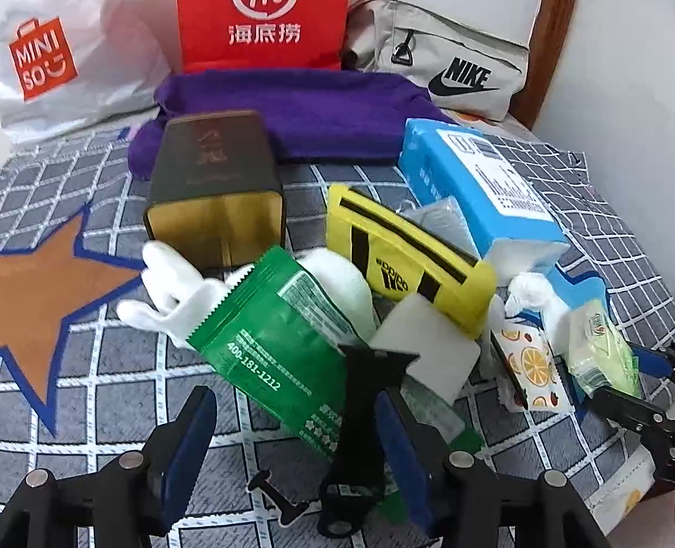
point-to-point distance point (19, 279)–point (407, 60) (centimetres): 54.7
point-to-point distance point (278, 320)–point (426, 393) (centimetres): 7.1
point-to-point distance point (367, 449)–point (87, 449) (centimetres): 14.1
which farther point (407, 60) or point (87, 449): point (407, 60)
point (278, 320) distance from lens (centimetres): 13.0
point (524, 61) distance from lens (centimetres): 48.4
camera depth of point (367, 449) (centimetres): 12.0
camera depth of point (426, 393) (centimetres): 13.8
